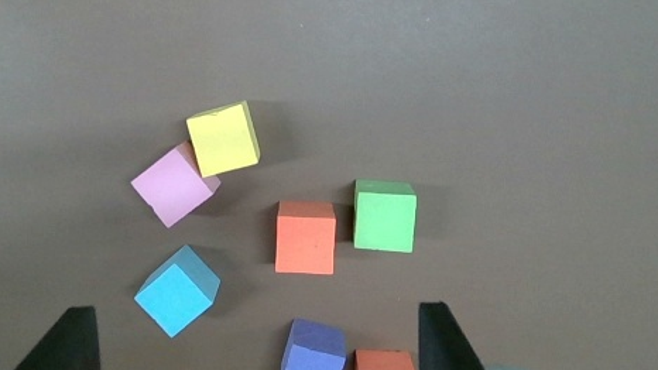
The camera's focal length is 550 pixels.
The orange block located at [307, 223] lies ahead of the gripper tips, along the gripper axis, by 383 millimetres.
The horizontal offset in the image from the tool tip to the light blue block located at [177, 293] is 108 millimetres to the left.
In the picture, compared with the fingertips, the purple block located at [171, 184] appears higher.
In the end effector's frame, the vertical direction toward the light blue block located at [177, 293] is down.
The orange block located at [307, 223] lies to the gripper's right.
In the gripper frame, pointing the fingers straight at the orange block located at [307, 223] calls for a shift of 26 millimetres to the right and 99 millimetres down.
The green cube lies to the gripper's right.
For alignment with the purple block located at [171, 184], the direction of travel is left.
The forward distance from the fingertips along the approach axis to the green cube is 386 millimetres.
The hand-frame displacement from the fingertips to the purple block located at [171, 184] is 111 millimetres to the left, 58 millimetres down and 387 millimetres forward.
